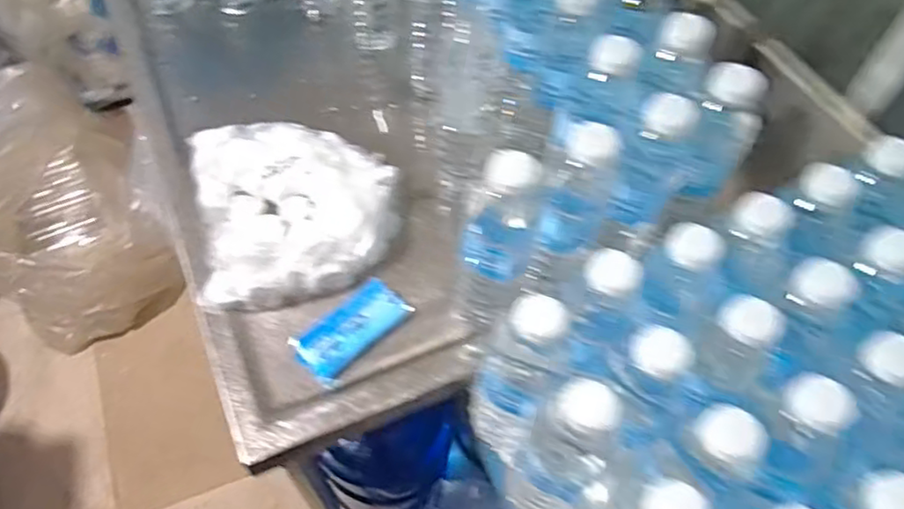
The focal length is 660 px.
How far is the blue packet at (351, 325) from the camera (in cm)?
60.9
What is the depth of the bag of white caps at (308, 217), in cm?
66.7
